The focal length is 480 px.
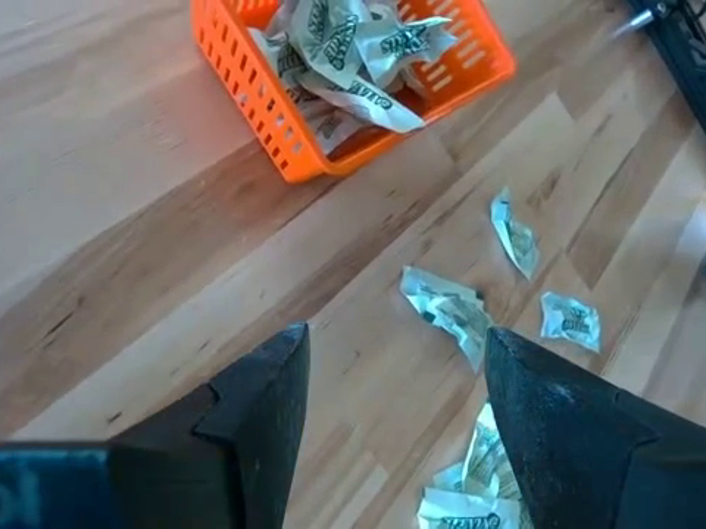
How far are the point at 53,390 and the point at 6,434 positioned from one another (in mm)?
20

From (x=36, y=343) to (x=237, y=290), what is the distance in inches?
3.20

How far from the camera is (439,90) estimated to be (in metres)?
0.302

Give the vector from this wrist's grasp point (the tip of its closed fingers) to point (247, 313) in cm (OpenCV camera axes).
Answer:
(-6.1, 0.3, 11.5)

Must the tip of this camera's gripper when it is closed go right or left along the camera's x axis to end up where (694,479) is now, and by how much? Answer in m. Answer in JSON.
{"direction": "right", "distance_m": 0.024}

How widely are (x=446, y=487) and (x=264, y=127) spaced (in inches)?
8.20

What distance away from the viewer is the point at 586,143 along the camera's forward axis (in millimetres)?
397

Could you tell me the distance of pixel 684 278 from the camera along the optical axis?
1.415ft

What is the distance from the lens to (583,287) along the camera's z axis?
0.353 m

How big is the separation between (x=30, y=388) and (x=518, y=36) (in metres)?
0.398

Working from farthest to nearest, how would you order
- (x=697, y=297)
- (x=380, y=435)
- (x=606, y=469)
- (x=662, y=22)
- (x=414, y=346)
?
(x=662, y=22), (x=697, y=297), (x=414, y=346), (x=380, y=435), (x=606, y=469)

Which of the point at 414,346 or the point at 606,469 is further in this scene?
the point at 414,346

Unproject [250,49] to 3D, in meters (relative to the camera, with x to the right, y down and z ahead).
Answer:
(-0.041, -0.086, 0.192)

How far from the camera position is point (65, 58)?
0.684 ft

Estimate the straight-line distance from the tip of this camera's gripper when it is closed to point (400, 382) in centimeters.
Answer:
15.5

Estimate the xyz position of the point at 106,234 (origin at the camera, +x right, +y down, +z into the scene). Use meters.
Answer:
(-0.104, -0.013, 0.202)

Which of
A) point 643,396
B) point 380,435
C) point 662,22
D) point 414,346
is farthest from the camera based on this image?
point 662,22

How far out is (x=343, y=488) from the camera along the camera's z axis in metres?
0.229

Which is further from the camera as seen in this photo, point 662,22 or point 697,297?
point 662,22

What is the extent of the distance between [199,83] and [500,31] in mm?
251

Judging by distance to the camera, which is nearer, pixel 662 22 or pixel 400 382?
pixel 400 382

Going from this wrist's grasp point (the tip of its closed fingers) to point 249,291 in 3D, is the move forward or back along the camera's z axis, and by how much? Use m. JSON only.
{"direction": "forward", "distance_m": 0.118}

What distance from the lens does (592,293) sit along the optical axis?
357 millimetres

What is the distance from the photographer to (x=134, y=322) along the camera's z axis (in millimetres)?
200

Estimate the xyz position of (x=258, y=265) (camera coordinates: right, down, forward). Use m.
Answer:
(-0.046, 0.000, 0.232)

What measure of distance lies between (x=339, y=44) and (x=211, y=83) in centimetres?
6.7

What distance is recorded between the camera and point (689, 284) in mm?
432
